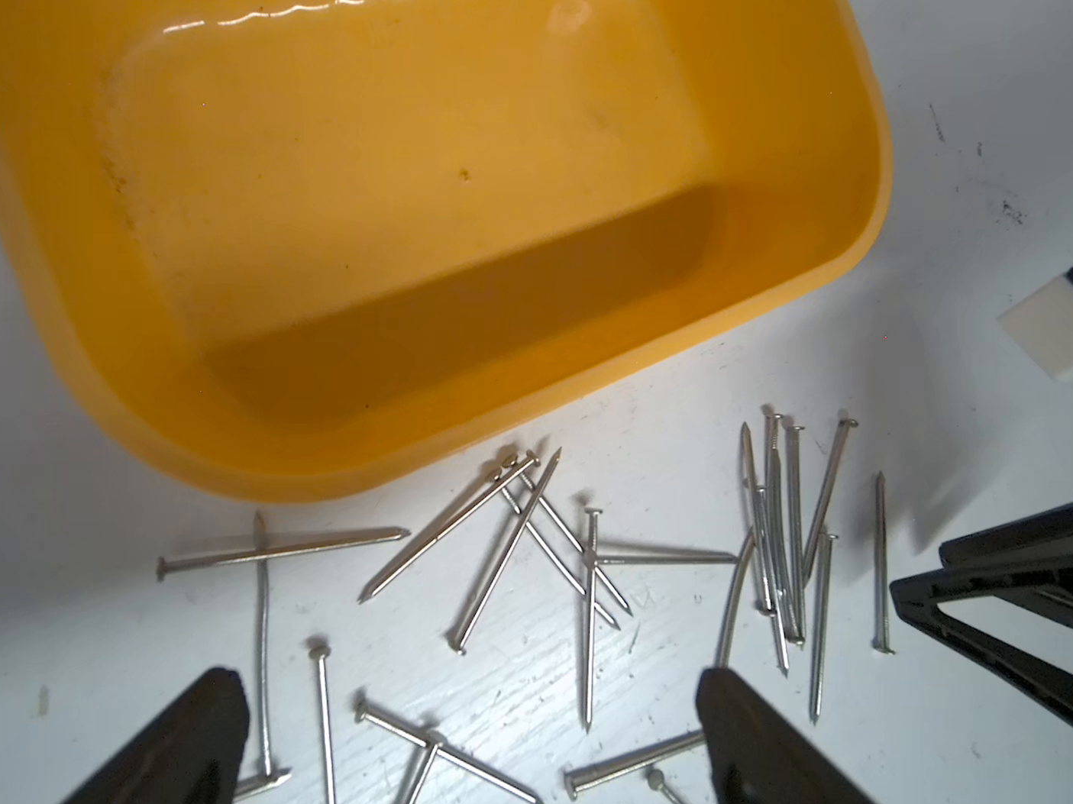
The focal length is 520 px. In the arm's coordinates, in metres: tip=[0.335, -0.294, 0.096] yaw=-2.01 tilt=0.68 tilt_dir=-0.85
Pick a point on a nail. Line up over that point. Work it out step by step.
Nail: pixel (405, 560)
Going straight down, the gripper lands at: (401, 596)
Offset right in the image ≈ 0.000 m
Offset up in the image ≈ 0.011 m
Image right, in the arm's axes = (cos(yaw), sin(yaw)) = (cos(-2.01), sin(-2.01)) = (-0.425, -0.905)
Image up, in the arm's axes = (-sin(yaw), cos(yaw)) = (0.905, -0.425)
Move = offset right × image right + offset up × image up = 0.000 × (-0.425, -0.905) + 0.011 × (0.905, -0.425) = (0.010, -0.005) m
Goal = tip + move = (0.335, -0.294) + (0.010, -0.005) = (0.345, -0.299) m
Distance to move = √(0.010² + (-0.005)²) = 0.011 m
Lined up before moving (within 0.02 m)? 0.011 < 0.02, so yes
